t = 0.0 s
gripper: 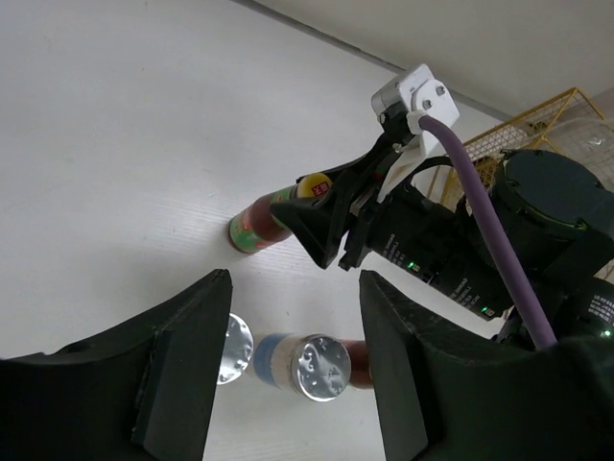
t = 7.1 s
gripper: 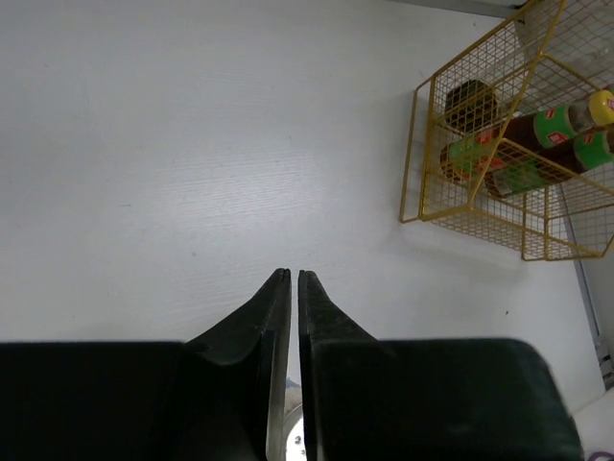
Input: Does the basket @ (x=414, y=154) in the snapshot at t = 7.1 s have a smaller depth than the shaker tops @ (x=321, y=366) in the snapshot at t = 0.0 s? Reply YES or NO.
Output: NO
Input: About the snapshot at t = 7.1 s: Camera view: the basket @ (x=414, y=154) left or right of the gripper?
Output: Right
